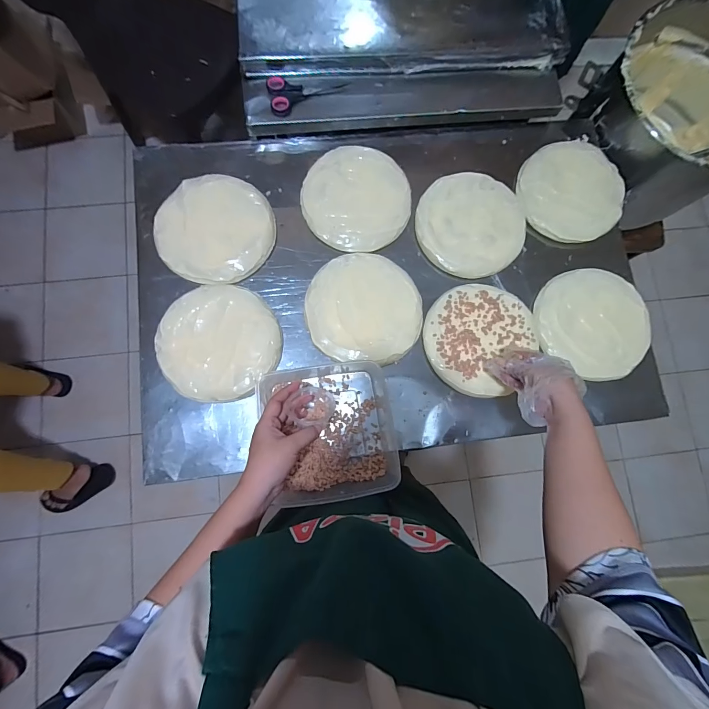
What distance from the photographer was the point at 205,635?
0.712 feet

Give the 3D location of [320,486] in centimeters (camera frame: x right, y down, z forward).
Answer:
(-5.3, 20.5, 53.4)

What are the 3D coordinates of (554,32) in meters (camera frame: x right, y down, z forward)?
(0.363, -0.583, 0.621)

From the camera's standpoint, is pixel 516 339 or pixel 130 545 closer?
pixel 516 339

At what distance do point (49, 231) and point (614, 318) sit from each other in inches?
71.76

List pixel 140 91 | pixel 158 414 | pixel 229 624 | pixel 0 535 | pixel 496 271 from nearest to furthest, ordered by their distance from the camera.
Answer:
pixel 229 624 < pixel 158 414 < pixel 496 271 < pixel 140 91 < pixel 0 535

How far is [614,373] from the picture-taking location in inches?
23.52

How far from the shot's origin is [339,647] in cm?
20.4

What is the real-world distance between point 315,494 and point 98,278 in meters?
1.339

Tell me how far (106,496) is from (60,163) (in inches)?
50.21

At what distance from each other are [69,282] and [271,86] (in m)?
1.197

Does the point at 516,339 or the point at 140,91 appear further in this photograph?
the point at 140,91

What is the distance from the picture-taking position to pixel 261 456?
39.4cm

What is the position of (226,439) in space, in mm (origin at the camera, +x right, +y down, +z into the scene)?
(-210, 140, 561)

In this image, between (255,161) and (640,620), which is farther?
(255,161)

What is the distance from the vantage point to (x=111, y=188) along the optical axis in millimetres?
1351

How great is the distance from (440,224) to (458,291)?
0.130 metres

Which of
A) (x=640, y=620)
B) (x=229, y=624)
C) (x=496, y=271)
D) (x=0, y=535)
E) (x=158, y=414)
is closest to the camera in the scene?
(x=229, y=624)

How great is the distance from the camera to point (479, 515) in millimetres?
1244

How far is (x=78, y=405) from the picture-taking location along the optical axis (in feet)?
4.075

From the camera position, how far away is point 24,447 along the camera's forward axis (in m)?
1.159

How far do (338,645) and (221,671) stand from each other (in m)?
0.068

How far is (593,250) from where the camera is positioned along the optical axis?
0.639m
